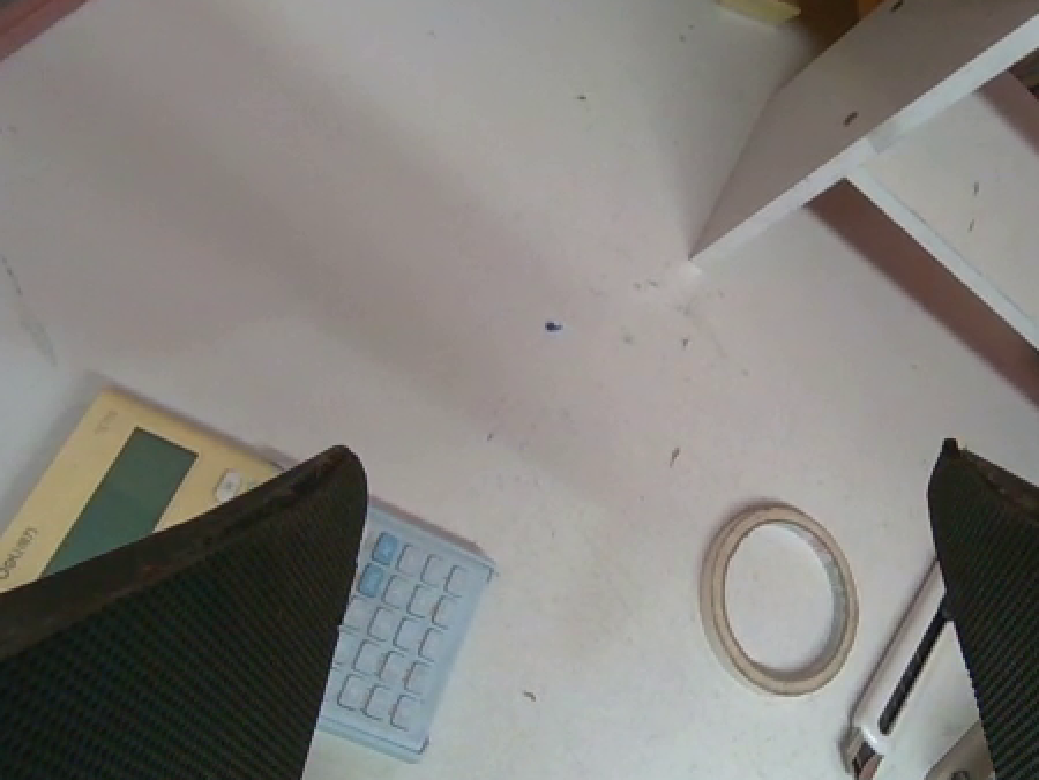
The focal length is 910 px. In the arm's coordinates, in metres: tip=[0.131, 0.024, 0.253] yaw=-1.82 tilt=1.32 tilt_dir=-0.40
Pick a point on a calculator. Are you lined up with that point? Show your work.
Calculator: at (421, 582)
Where the gripper would land if it went straight down: (310, 616)
Offset right in the picture ≈ 0.039 m
Offset up in the picture ≈ 0.014 m
Picture right, in the arm's axes = (cos(yaw), sin(yaw)) = (cos(-1.82), sin(-1.82)) = (-0.247, -0.969)
Picture up, in the arm's axes = (-sin(yaw), cos(yaw)) = (0.969, -0.247)
Move = offset right * picture right + offset up * picture up = 0.039 * (-0.247, -0.969) + 0.014 * (0.969, -0.247) = (0.004, -0.041) m
Target = tip + move = (0.131, 0.024) + (0.004, -0.041) = (0.135, -0.017) m
Distance to move = sqrt(0.004^2 + (-0.041)^2) = 0.041 m
Lined up (within 0.02 m)? 0.041 >= 0.02, so no
